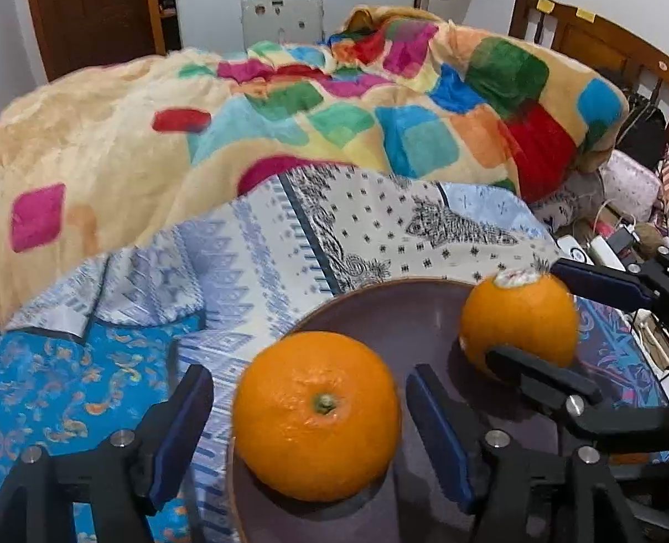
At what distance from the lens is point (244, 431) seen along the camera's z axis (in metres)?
0.106

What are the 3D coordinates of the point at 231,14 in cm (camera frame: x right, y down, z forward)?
(-49.6, -132.9, 131.4)

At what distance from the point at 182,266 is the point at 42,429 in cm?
18.6

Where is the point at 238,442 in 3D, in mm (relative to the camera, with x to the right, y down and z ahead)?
(-34, 62, 109)

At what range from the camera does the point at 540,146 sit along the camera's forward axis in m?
0.442

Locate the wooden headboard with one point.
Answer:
[642, 74]

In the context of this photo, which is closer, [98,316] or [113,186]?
[98,316]

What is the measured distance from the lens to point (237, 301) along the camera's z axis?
279 millimetres

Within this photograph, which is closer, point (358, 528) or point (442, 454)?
point (442, 454)

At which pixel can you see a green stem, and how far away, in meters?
(326, 401), 0.104 meters

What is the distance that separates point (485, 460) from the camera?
6.7cm

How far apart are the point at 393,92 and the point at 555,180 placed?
29.3cm

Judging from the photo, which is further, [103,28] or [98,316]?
[103,28]

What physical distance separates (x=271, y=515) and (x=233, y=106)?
433 millimetres

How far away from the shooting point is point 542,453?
6.7 centimetres

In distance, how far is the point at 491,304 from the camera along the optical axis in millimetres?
137

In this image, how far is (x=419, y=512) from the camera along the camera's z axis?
12.2cm

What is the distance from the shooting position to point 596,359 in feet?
0.582

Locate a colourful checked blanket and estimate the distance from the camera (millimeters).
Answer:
(310, 109), 450 millimeters

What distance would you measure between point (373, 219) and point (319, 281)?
0.088 m
